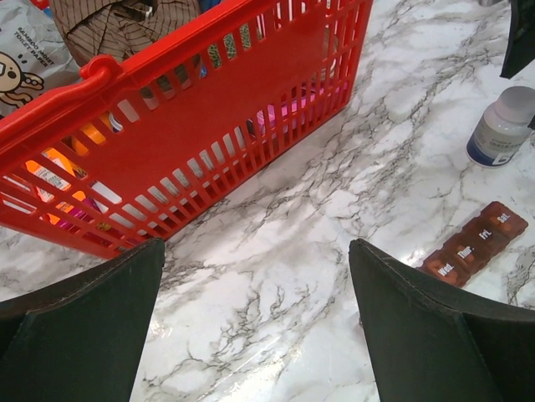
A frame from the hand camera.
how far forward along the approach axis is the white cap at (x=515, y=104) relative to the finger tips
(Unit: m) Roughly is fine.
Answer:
0.20 m
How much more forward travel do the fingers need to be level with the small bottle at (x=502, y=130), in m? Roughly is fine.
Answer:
0.20 m
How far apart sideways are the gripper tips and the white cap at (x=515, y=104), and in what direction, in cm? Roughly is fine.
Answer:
25 cm to the right
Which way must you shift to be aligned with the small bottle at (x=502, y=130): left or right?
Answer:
Right
